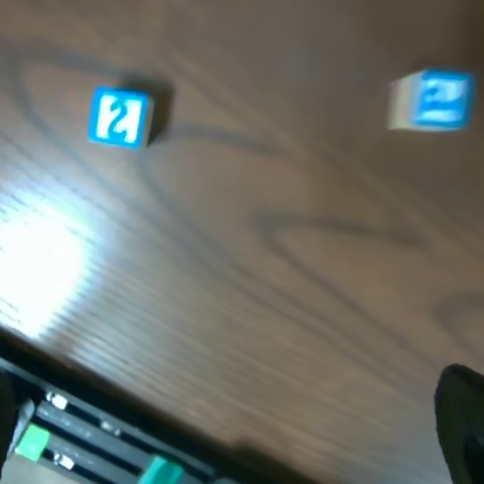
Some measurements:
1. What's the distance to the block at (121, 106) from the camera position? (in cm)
about 24.2 centimetres
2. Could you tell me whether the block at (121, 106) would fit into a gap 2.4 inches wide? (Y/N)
Y
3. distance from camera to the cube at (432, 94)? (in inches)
about 9.6 inches
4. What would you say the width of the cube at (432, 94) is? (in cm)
about 4.5 centimetres
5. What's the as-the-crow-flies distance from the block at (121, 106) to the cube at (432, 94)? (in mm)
about 173 millimetres
